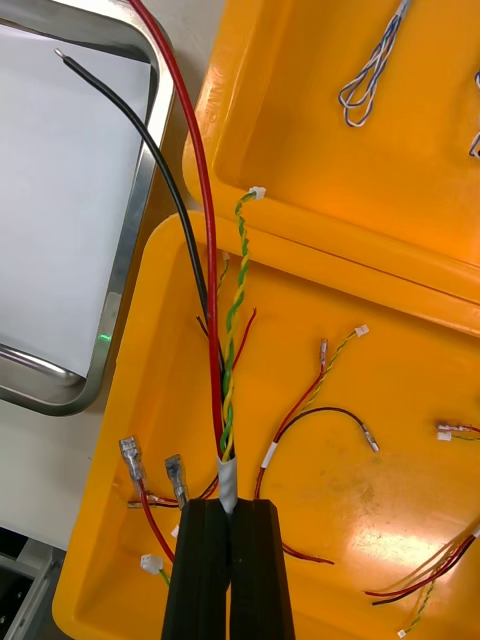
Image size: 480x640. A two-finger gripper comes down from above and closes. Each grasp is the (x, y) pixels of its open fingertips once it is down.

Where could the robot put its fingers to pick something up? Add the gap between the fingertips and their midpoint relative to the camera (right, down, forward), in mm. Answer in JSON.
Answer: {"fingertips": [[85, 119], [126, 62]], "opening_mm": 41, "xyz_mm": [-77, -139, 238]}

